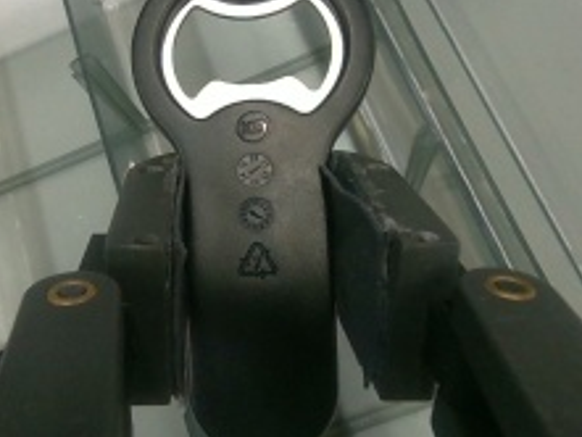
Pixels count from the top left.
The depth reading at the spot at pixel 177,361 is 0.082 meters.
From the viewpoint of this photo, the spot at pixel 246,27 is 0.173 meters away.
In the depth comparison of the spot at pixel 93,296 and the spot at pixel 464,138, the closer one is the spot at pixel 93,296.
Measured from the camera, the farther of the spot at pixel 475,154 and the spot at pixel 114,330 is the spot at pixel 475,154.
